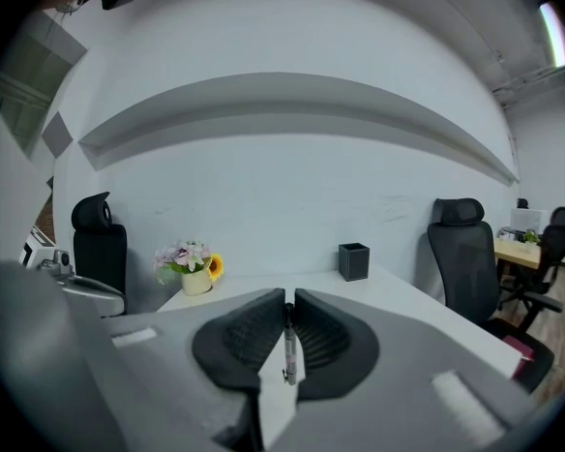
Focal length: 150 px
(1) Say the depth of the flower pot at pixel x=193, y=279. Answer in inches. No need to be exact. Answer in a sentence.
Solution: The camera is separated from the flower pot at pixel x=193, y=279 by 17 inches.
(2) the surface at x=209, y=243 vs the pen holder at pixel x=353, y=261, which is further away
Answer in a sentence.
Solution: Comparing how far the surface at x=209, y=243 and the pen holder at pixel x=353, y=261 are from the camera, the farther is the surface at x=209, y=243.
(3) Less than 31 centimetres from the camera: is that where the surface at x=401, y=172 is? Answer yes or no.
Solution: no
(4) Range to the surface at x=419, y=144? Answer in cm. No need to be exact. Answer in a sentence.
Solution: In camera coordinates, the surface at x=419, y=144 has a depth of 54 centimetres.
